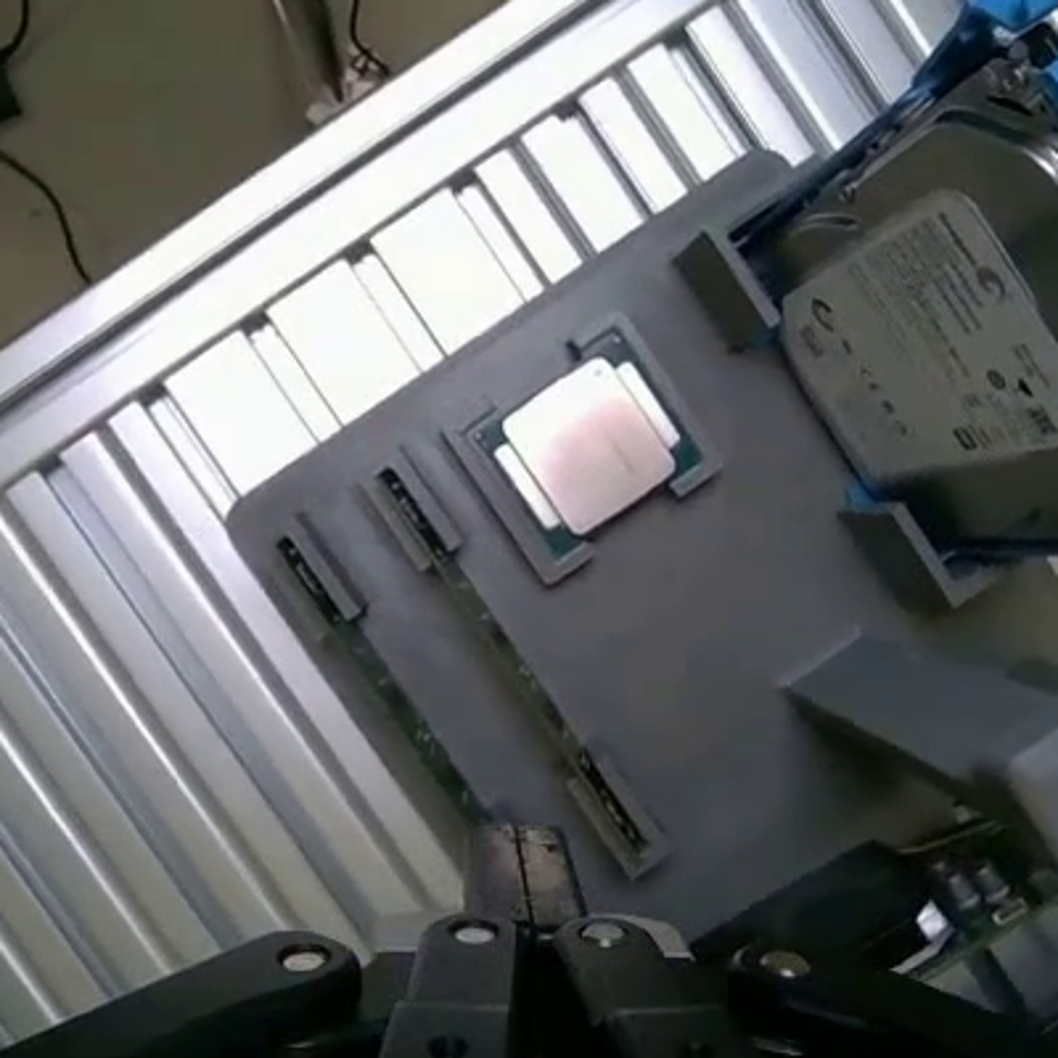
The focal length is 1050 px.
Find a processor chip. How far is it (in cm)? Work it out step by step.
Pixel: (593, 443)
Endpoints: (519, 493), (657, 400)
Span in pixels = √((657 - 519)² + (493 - 400)²) = 166 px
Real span ≈ 4.9 cm
Depth = focal length · real span / span in pixels = 1050 · 4.9 / 166 = 31.0 cm
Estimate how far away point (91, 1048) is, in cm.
8.7
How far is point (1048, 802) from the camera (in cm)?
18.7
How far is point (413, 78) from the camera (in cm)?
32.5
